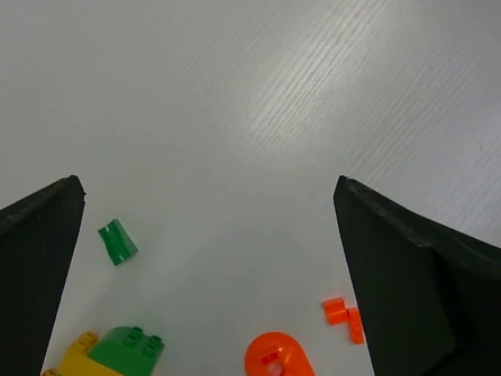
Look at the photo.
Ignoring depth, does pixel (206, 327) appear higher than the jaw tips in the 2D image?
No.
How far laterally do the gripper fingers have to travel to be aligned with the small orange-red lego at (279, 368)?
It comes to 46 mm to the right.
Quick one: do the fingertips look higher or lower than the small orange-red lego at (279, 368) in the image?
The fingertips are higher in the image.
